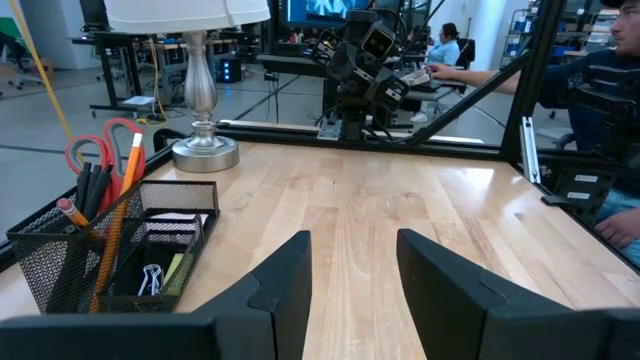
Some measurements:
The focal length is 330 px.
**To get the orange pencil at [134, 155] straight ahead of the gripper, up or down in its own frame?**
In the gripper's frame, pointing straight at the orange pencil at [134, 155] requires the gripper to move down.

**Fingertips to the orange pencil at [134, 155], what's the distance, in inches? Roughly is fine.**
It's 11 inches.

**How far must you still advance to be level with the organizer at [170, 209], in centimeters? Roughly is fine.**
31 centimeters from the fingertips.

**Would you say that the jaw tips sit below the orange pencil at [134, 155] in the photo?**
Yes.

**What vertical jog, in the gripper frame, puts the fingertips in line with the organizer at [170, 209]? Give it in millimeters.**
The up/down move of the end effector in its own frame that lines it up with the organizer at [170, 209] is 132 millimeters down.

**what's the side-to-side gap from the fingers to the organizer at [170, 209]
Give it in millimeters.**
223 millimeters to the left to line up with the organizer at [170, 209].

